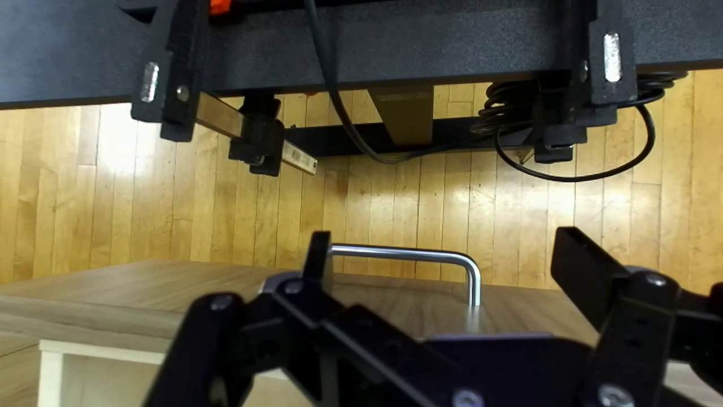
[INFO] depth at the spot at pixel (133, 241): 42.4 inches
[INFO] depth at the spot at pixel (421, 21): 9.1 inches
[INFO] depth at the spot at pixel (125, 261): 42.3 inches
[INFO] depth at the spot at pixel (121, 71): 9.8 inches
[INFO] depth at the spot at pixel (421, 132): 30.5 inches
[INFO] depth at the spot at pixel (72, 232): 43.7 inches
